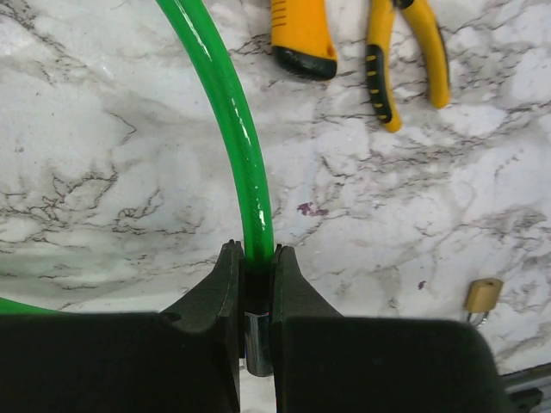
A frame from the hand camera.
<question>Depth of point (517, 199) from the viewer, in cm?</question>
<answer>Depth: 32.6 centimetres.</answer>
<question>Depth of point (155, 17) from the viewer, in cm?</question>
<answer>Depth: 16.9 centimetres.</answer>
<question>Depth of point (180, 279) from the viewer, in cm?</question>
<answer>Depth: 21.8 centimetres.</answer>
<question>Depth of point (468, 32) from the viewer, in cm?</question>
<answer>Depth: 24.5 centimetres.</answer>
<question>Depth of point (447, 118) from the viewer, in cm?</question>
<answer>Depth: 26.2 centimetres.</answer>
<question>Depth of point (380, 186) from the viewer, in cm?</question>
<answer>Depth: 25.7 centimetres.</answer>
